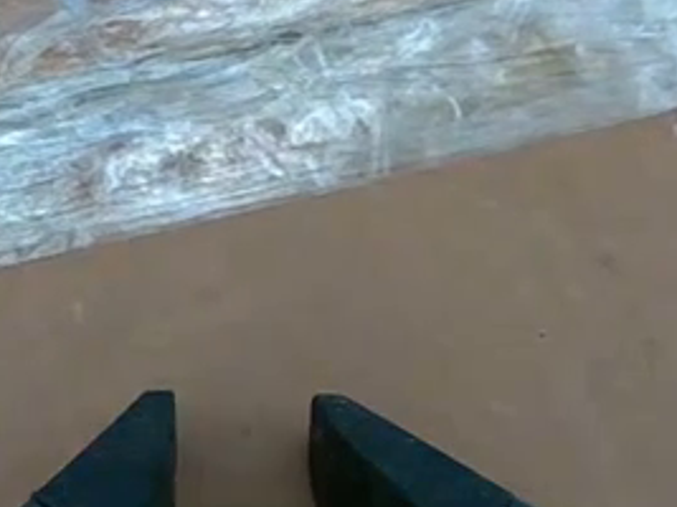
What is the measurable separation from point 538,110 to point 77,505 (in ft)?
0.319

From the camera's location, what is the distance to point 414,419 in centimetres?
11.4

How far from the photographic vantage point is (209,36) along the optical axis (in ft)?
0.413

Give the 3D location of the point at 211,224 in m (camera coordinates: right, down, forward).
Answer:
(-0.018, -0.004, 0.116)

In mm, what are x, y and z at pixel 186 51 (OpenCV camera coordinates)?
(-23, -31, 124)

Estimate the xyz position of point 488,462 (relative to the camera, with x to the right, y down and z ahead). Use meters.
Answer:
(0.019, 0.028, 0.114)

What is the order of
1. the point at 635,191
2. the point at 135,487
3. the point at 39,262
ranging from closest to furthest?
the point at 135,487
the point at 39,262
the point at 635,191

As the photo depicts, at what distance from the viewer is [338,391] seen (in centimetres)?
11.2

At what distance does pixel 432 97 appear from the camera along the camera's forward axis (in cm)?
13.2

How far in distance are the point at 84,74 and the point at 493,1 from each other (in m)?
0.067

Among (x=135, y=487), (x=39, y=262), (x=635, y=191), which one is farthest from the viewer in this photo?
(x=635, y=191)

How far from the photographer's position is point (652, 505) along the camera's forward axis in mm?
118

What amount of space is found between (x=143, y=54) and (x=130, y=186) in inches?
0.85

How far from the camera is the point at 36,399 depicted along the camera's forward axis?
0.336 ft

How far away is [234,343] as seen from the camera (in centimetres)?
11.1

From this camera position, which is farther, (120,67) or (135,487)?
(120,67)

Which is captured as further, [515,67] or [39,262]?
[515,67]

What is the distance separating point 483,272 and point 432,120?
0.082 feet

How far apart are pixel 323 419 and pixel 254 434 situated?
0.040 ft

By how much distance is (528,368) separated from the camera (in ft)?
0.396

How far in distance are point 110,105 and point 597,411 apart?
82 millimetres

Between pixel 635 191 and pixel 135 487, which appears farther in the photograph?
pixel 635 191

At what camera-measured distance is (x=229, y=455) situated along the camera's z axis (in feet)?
0.346
